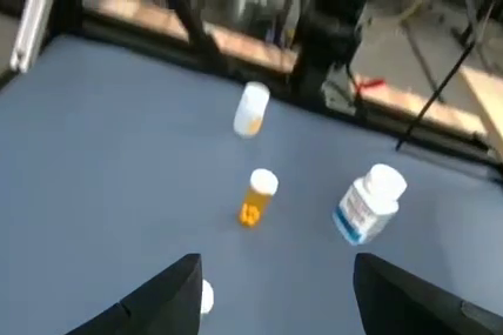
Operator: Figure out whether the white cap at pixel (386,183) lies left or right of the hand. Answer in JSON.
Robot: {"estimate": "right"}
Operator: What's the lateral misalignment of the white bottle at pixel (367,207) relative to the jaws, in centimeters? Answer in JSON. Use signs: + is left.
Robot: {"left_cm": -10.9}
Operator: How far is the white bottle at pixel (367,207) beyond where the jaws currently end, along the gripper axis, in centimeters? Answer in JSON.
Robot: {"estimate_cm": 27.9}
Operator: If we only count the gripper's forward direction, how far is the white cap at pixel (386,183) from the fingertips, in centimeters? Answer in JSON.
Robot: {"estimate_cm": 27.9}
